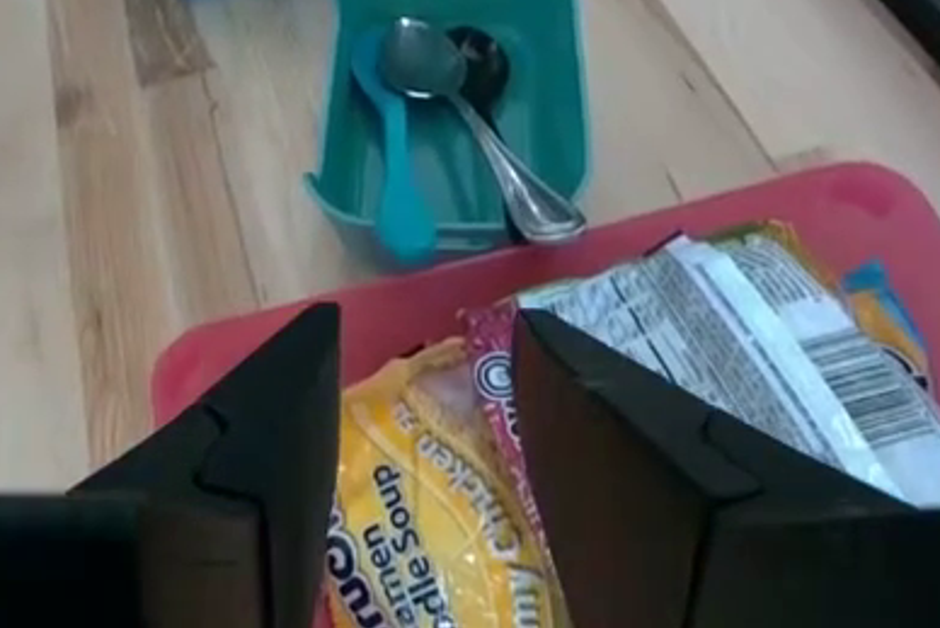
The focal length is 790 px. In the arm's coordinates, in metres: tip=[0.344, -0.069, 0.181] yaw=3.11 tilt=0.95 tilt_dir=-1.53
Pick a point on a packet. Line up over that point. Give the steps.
Packet: at (434, 554)
Where the gripper would land: (439, 545)
Offset right in the picture ~ -0.002 m
Offset up in the picture ~ -0.002 m
Picture right, in the arm's axes = (cos(yaw), sin(yaw)) = (cos(3.11), sin(3.11)) = (-1.000, 0.032)
Picture up, in the arm's axes = (-sin(yaw), cos(yaw)) = (-0.032, -1.000)
Move = offset right * picture right + offset up * picture up = -0.002 * (-1.000, 0.032) + (-0.002) * (-0.032, -1.000) = (0.002, 0.002) m
Target = tip + move = (0.344, -0.069) + (0.002, 0.002) = (0.346, -0.067) m
Distance to move = sqrt(0.002**2 + 0.002**2) = 0.003 m
Lined up to begin with (within 0.02 m)? 0.003 < 0.02, so yes
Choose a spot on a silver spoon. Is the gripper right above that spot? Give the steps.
Silver spoon: at (422, 66)
Where the gripper would land: (439, 545)
Offset right in the picture ~ 0.003 m
Offset up in the picture ~ 0.209 m
Picture right, in the arm's axes = (cos(yaw), sin(yaw)) = (cos(3.11), sin(3.11)) = (-1.000, 0.032)
Picture up, in the arm's axes = (-sin(yaw), cos(yaw)) = (-0.032, -1.000)
Move = offset right * picture right + offset up * picture up = 0.003 * (-1.000, 0.032) + 0.209 * (-0.032, -1.000) = (-0.010, -0.209) m
Target = tip + move = (0.344, -0.069) + (-0.010, -0.209) = (0.334, -0.278) m
Distance to move = sqrt((-0.010)**2 + (-0.209)**2) = 0.209 m
Lined up (within 0.02 m)? 0.209 >= 0.02, so no
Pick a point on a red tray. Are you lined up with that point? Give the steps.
Red tray: at (858, 214)
Where the gripper would land: (439, 545)
Offset right in the picture ~ 0.145 m
Offset up in the picture ~ 0.097 m
Picture right, in the arm's axes = (cos(yaw), sin(yaw)) = (cos(3.11), sin(3.11)) = (-1.000, 0.032)
Picture up, in the arm's axes = (-sin(yaw), cos(yaw)) = (-0.032, -1.000)
Move = offset right * picture right + offset up * picture up = 0.145 * (-1.000, 0.032) + 0.097 * (-0.032, -1.000) = (-0.148, -0.092) m
Target = tip + move = (0.344, -0.069) + (-0.148, -0.092) = (0.196, -0.161) m
Distance to move = sqrt((-0.148)**2 + (-0.092)**2) = 0.174 m
Lined up (within 0.02 m)? 0.174 >= 0.02, so no
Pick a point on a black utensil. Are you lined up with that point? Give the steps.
Black utensil: at (488, 64)
Where the gripper would land: (439, 545)
Offset right in the picture ~ 0.034 m
Offset up in the picture ~ 0.214 m
Picture right, in the arm's axes = (cos(yaw), sin(yaw)) = (cos(3.11), sin(3.11)) = (-1.000, 0.032)
Picture up, in the arm's axes = (-sin(yaw), cos(yaw)) = (-0.032, -1.000)
Move = offset right * picture right + offset up * picture up = 0.034 * (-1.000, 0.032) + 0.214 * (-0.032, -1.000) = (-0.041, -0.213) m
Target = tip + move = (0.344, -0.069) + (-0.041, -0.213) = (0.303, -0.282) m
Distance to move = sqrt((-0.041)**2 + (-0.213)**2) = 0.217 m
Lined up (within 0.02 m)? 0.217 >= 0.02, so no
